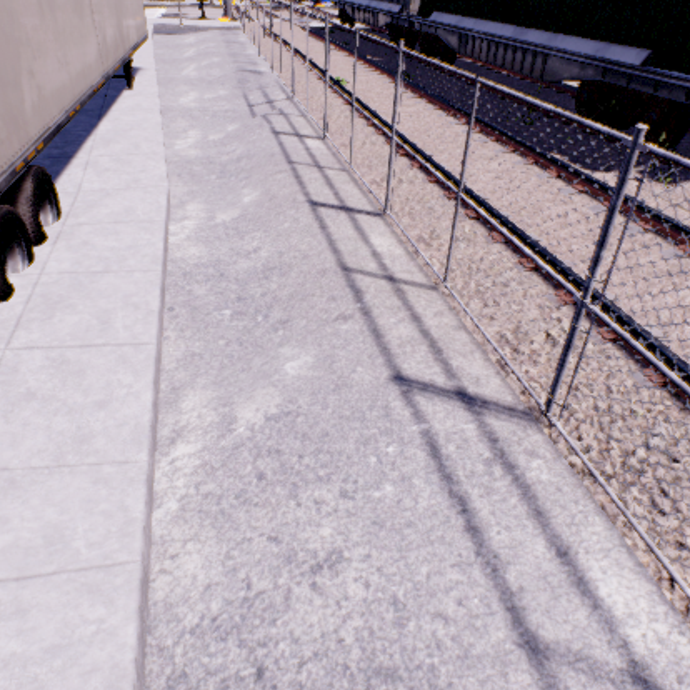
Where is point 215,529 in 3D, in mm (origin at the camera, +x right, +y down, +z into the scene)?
(-836, 1172, 3493)

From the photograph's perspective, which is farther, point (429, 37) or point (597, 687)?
point (429, 37)

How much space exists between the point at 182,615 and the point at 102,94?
13658mm

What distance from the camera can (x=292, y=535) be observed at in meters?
3.32

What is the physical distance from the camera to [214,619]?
3.05 metres

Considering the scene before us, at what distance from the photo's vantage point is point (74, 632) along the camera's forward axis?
2661 millimetres

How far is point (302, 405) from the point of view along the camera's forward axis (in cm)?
427

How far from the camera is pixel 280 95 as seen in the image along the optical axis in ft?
47.3

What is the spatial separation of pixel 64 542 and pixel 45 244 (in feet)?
13.9

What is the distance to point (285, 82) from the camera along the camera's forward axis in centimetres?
1552

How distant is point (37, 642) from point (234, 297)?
13.3 feet

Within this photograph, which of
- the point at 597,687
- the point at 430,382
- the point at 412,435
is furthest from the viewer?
the point at 430,382

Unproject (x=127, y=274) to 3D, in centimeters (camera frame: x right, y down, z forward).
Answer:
(-231, -77, 555)

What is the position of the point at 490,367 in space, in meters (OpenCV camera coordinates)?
(1.28, 0.18, 4.75)

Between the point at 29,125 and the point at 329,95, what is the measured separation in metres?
9.23

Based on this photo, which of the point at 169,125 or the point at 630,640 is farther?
the point at 169,125

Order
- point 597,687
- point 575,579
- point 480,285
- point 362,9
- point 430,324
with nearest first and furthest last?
point 597,687 → point 575,579 → point 430,324 → point 480,285 → point 362,9

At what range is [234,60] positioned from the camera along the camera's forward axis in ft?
63.0

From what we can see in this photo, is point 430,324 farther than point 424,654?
Yes

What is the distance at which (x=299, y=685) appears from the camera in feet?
8.82

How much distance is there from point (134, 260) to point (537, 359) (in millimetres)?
4289

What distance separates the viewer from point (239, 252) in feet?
23.2

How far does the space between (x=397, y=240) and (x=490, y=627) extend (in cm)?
481
